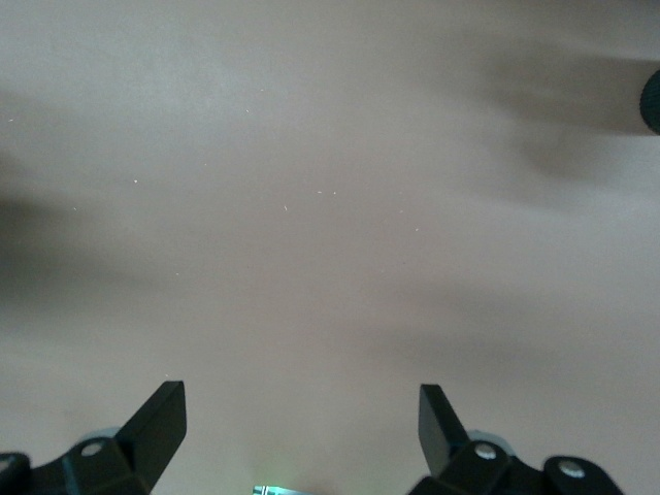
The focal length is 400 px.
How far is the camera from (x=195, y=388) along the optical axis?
64.2 cm

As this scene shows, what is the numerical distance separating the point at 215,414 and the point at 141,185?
0.38 meters

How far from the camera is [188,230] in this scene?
58.6cm

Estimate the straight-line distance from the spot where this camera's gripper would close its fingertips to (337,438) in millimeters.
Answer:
556

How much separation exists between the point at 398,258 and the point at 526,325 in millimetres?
226

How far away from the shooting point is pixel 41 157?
56.7 centimetres

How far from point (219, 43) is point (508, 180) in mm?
441

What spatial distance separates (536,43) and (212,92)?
440 millimetres

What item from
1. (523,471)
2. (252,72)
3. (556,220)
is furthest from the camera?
(556,220)

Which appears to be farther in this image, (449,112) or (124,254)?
(124,254)

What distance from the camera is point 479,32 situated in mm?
524

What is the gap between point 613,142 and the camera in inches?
21.67

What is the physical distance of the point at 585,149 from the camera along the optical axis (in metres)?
0.55

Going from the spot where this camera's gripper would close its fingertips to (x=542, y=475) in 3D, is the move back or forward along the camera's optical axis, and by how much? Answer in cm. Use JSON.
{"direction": "back", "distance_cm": 6.4}

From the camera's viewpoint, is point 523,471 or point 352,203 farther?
point 352,203

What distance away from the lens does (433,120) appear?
548 mm

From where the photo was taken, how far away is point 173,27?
52.8 cm

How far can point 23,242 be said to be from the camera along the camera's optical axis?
59.4cm

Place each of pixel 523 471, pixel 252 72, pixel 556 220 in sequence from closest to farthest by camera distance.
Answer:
pixel 523 471 < pixel 252 72 < pixel 556 220

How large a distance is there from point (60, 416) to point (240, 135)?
0.55 metres

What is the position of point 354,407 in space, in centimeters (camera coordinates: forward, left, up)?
(64.4, -3.5, -25.7)

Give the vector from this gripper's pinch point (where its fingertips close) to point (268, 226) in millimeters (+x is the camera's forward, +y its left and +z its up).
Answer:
(419, 82, 93)

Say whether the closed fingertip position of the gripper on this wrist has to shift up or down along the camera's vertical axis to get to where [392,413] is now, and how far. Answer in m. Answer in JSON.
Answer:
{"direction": "down", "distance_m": 0.206}

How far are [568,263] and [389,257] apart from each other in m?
0.27

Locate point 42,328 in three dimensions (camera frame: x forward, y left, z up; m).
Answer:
(0.624, 0.458, -0.125)

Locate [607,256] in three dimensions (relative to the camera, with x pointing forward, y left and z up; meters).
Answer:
(0.584, -0.407, -0.011)

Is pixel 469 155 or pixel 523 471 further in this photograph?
pixel 469 155
